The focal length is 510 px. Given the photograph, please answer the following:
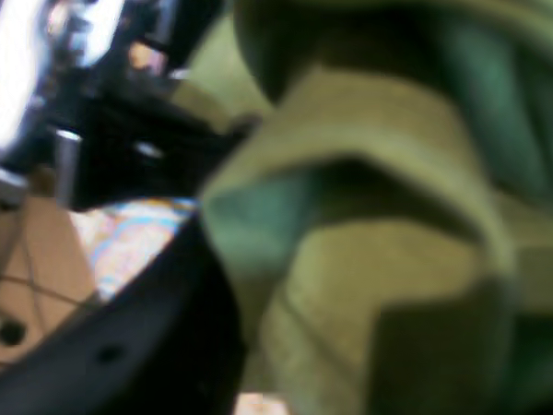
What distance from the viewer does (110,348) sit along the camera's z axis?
0.064 metres

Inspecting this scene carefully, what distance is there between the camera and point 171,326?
0.225ft

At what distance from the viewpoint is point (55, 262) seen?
54.31 inches

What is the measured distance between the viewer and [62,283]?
1.355 metres
